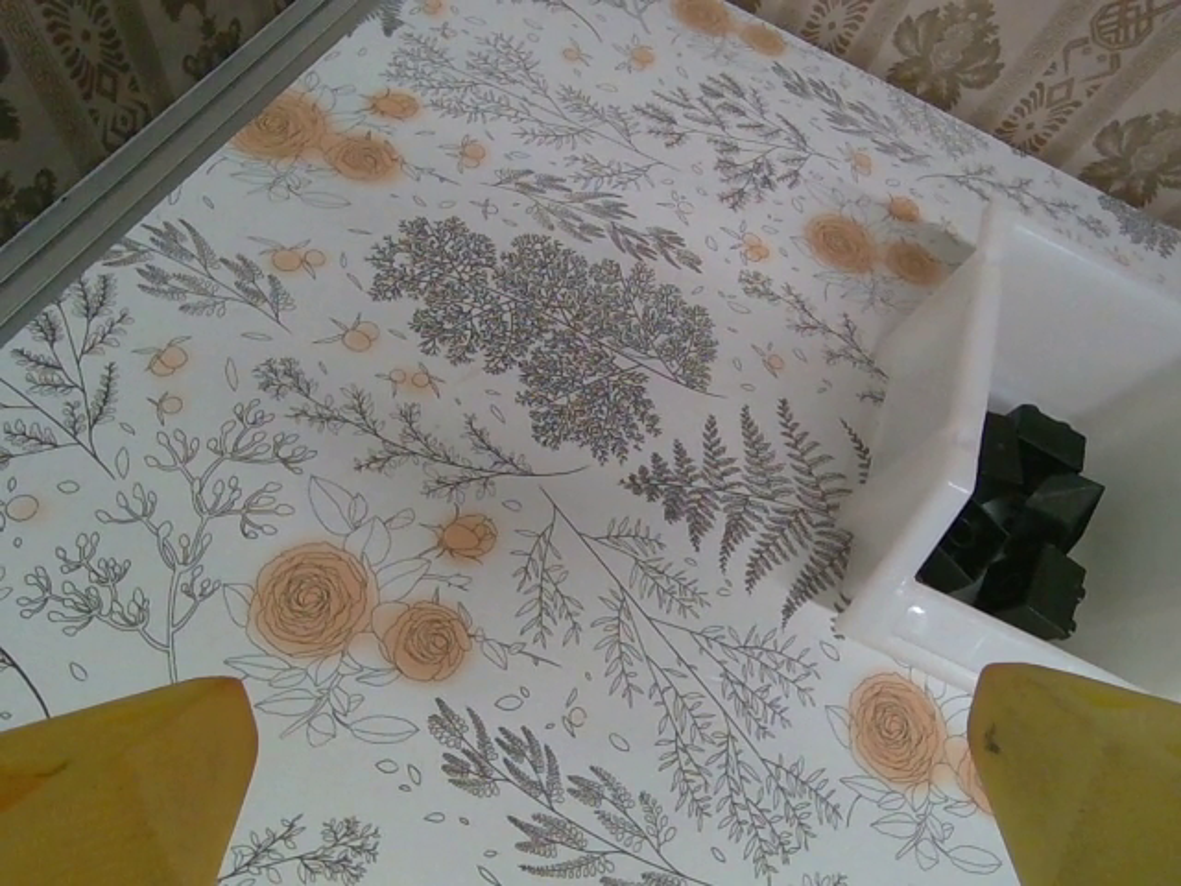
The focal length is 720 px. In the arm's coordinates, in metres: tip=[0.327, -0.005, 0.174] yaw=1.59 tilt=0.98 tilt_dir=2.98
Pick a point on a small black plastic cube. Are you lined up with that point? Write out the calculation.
Small black plastic cube: pixel (1030, 589)
Spot straight below the gripper: (482, 784)
Error right in the picture ~ 0.194 m
Error up in the picture ~ 0.064 m
Picture right, in the arm's axes = (cos(yaw), sin(yaw)) = (cos(1.59), sin(1.59)) = (-0.019, 1.000)
Picture up, in the arm's axes = (-sin(yaw), cos(yaw)) = (-1.000, -0.019)
Move = error right * picture right + error up * picture up = 0.194 * (-0.019, 1.000) + 0.064 * (-1.000, -0.019) = (-0.068, 0.193) m
New position = tip + move = (0.327, -0.005) + (-0.068, 0.193) = (0.259, 0.188) m
Length of the move = sqrt((-0.068)**2 + 0.193**2) = 0.205 m
Lined up (within 0.02 m)? 0.205 >= 0.02, so no
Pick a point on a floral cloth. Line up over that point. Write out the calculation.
Floral cloth: pixel (453, 425)
Spot straight below the gripper: (482, 784)
Error right in the picture ~ -0.021 m
Error up in the picture ~ 0.127 m
Picture right, in the arm's axes = (cos(yaw), sin(yaw)) = (cos(1.59), sin(1.59)) = (-0.019, 1.000)
Picture up, in the arm's axes = (-sin(yaw), cos(yaw)) = (-1.000, -0.019)
Move = error right * picture right + error up * picture up = -0.021 * (-0.019, 1.000) + 0.127 * (-1.000, -0.019) = (-0.127, -0.023) m
New position = tip + move = (0.327, -0.005) + (-0.127, -0.023) = (0.200, -0.028) m
Length of the move = sqrt((-0.127)**2 + (-0.023)**2) = 0.129 m
Lined up already (within 0.02 m)? 0.129 >= 0.02, so no
